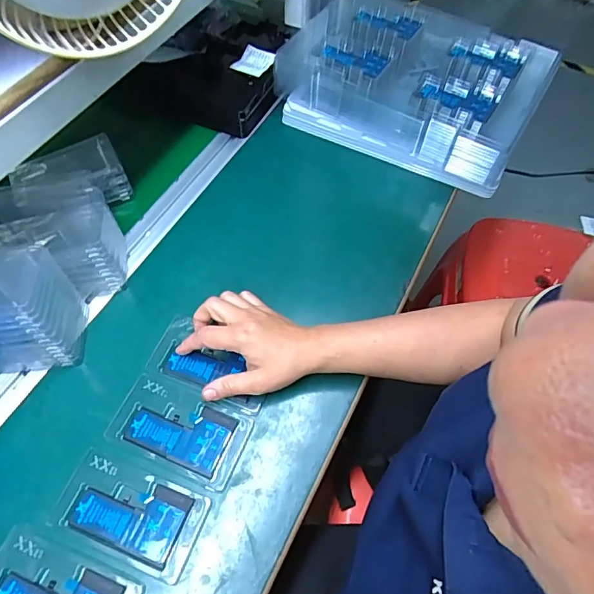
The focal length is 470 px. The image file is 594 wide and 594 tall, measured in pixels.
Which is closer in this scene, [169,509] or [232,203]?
[169,509]

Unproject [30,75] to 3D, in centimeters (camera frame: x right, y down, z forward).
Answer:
(-21.4, -17.9, 37.7)

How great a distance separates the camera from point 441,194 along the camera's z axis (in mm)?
652

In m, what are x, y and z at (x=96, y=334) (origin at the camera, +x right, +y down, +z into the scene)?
(-0.221, 0.041, 0.514)

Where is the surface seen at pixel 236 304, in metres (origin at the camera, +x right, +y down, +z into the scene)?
(-0.064, 0.008, 0.488)

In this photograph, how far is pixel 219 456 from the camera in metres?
0.447

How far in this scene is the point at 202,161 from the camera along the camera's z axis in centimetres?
65.0

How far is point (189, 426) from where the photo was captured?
18.06 inches

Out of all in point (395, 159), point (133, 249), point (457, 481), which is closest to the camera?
point (457, 481)

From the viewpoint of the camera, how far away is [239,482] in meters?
0.439

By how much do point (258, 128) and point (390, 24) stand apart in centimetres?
23.6

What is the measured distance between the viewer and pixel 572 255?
88.7cm

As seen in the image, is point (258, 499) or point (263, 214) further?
point (263, 214)

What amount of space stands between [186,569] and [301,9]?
78.7 centimetres

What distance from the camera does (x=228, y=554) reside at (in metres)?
0.408

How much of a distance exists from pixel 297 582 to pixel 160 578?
23.7 centimetres

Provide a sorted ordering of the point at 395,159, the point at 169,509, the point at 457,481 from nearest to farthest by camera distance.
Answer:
the point at 457,481, the point at 169,509, the point at 395,159

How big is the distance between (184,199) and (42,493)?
37.3cm

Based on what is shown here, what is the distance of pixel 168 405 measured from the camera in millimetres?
466

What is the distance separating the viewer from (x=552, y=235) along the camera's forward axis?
36.16 inches

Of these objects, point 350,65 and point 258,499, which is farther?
point 350,65

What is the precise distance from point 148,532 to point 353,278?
1.173ft

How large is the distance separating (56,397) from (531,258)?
828mm
